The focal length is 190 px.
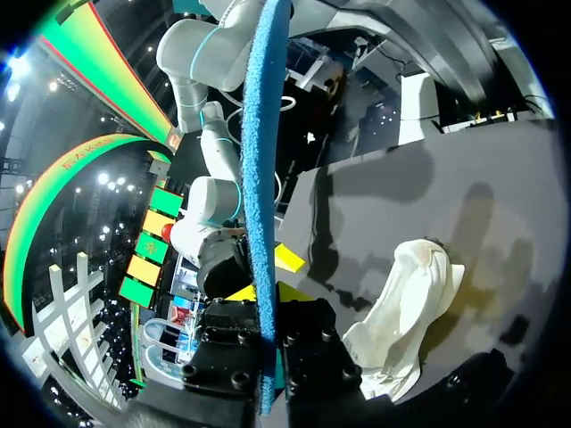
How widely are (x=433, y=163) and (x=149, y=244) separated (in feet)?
24.98

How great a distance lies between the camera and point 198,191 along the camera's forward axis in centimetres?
40.6

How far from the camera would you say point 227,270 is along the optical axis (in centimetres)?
27.0

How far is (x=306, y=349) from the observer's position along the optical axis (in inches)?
2.42

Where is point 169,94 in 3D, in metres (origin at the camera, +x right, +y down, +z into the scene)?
(-3.762, -4.134, 4.856)

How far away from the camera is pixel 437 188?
0.24m

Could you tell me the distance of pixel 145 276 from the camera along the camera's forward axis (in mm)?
5378

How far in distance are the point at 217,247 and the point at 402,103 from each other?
0.94 meters

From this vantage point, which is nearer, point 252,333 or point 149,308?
point 252,333

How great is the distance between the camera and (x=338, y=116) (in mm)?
2585

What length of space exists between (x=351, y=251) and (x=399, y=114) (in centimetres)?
164.4

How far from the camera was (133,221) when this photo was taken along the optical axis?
227.81 inches

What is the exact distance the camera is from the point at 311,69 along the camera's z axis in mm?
4082

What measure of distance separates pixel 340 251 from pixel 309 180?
17.67 inches

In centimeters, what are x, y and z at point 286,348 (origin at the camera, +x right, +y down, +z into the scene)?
(0.4, 5.6, 6.3)

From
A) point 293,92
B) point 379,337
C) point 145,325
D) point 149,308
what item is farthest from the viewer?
point 149,308

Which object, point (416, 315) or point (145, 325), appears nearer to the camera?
point (416, 315)

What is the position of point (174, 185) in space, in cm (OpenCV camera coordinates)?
(-398.3, -104.9, 649.3)

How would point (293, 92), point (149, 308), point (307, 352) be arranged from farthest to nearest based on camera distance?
point (149, 308) > point (293, 92) > point (307, 352)

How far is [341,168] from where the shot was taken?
59.9 cm

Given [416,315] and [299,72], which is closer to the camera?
[416,315]

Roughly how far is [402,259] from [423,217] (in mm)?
144

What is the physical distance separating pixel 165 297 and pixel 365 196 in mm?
7320
